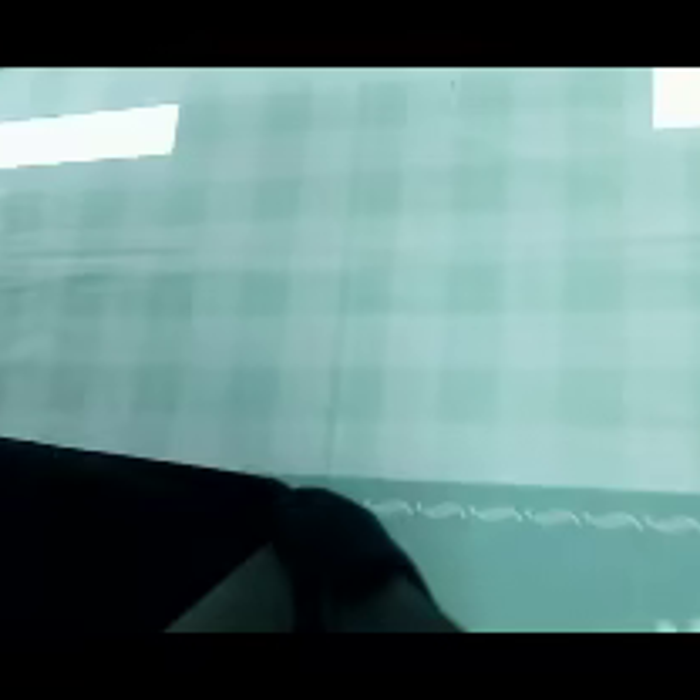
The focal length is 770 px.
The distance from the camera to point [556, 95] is 572 mm.
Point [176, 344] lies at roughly 590 mm from the camera.
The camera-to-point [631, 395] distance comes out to 502 mm.
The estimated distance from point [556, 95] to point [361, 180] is 149 mm.
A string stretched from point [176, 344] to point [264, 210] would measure 125 mm.
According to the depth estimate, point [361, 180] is 591 mm from the camera.
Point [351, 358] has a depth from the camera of 553 mm.
